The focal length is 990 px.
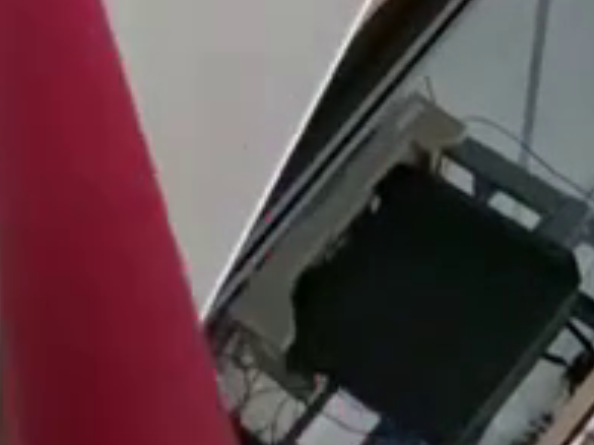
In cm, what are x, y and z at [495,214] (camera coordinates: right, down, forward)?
(45.8, -1.1, 236.7)

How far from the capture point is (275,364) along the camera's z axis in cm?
241.3

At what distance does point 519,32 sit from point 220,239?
2.925 metres

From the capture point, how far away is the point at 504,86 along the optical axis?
3.135 meters

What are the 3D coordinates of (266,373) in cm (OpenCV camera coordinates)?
(-7.9, 37.9, 244.3)

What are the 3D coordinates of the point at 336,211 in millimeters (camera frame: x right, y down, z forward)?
(89, -20, 2388)

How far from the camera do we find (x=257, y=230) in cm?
33.9

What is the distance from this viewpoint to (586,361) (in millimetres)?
2716

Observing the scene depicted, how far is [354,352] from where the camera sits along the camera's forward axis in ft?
7.482

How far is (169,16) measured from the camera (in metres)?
0.174

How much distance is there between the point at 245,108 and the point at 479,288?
2173 millimetres

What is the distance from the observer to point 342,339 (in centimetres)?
229.5

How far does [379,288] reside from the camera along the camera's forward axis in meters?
2.327

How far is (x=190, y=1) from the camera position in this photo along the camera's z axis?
0.570 feet
